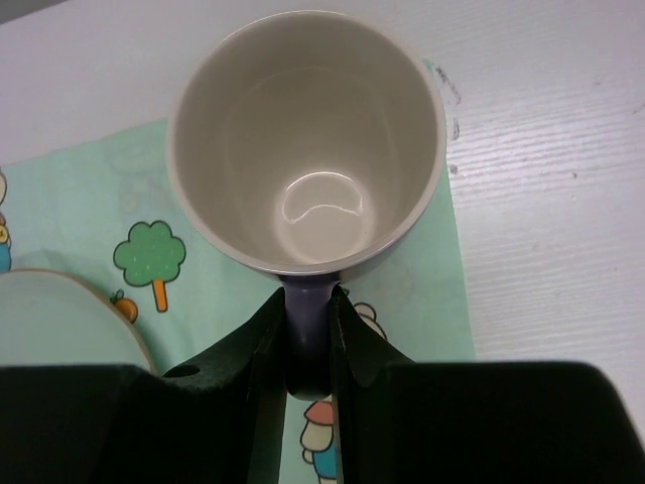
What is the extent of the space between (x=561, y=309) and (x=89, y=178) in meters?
0.307

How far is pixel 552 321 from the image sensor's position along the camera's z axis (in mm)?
209

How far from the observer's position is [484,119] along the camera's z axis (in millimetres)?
217

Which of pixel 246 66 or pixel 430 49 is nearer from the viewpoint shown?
pixel 246 66

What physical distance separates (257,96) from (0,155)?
26.9cm

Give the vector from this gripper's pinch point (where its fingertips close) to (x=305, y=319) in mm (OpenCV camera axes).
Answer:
(-1, 4, -27)

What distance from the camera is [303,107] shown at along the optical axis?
0.147 metres

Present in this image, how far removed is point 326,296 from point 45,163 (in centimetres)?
26.7

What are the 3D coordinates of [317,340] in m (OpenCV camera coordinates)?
(-0.002, 0.029, 0.122)

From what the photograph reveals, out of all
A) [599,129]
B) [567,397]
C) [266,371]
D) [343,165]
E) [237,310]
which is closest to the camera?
[567,397]

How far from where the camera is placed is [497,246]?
0.215 metres

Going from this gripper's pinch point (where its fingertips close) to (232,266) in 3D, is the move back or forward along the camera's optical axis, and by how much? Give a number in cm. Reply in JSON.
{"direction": "forward", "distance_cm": 10.1}

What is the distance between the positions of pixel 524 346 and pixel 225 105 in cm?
19.0

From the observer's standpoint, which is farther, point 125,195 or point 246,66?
point 125,195

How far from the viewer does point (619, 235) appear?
7.95 inches

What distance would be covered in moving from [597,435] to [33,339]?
34.6 cm

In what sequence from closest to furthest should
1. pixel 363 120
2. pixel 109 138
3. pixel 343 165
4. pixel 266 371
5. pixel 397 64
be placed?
pixel 266 371
pixel 397 64
pixel 363 120
pixel 343 165
pixel 109 138

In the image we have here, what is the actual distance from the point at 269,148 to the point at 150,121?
0.496 ft

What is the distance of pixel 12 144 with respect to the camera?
0.957 ft

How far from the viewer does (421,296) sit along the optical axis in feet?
0.735

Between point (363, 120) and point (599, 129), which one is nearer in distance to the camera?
point (363, 120)

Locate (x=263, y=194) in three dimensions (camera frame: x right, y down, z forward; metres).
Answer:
(-0.025, -0.021, 0.162)

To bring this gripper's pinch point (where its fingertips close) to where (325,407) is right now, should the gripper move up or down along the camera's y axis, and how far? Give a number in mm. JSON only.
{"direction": "down", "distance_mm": 78}

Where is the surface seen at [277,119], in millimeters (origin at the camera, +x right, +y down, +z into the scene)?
(-17, -47, 148)

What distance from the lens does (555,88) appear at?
0.685ft

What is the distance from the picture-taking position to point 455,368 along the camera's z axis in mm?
34

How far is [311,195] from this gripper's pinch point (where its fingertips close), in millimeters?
47
